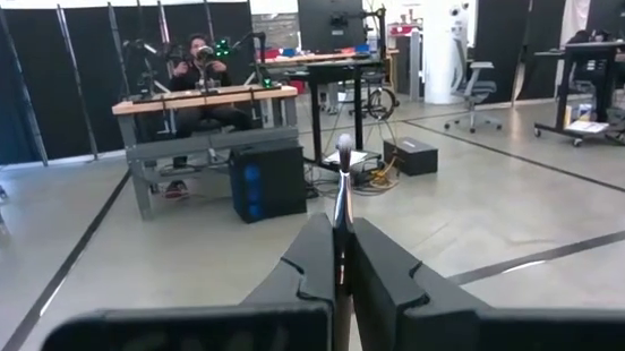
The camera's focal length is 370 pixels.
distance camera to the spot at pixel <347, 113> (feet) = 16
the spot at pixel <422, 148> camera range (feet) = 10
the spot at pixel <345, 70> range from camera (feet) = 10
